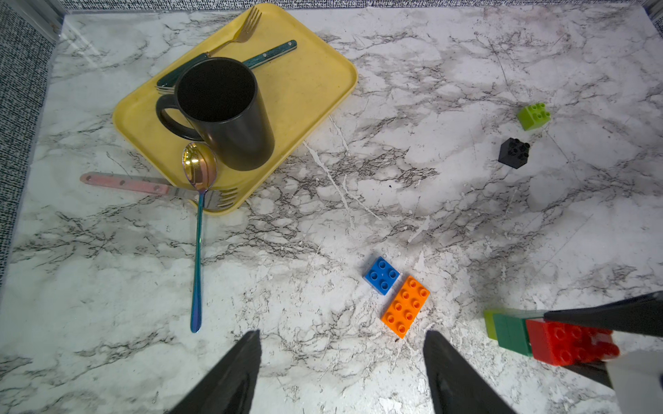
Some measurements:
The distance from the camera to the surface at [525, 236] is 12.7 inches.
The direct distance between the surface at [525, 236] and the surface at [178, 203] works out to 18.3 inches.
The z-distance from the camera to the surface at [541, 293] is 12.0 inches.
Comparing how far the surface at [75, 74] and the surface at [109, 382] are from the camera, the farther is the surface at [75, 74].
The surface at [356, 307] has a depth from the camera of 11.0 inches.
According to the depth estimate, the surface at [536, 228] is 12.9 inches from the camera.
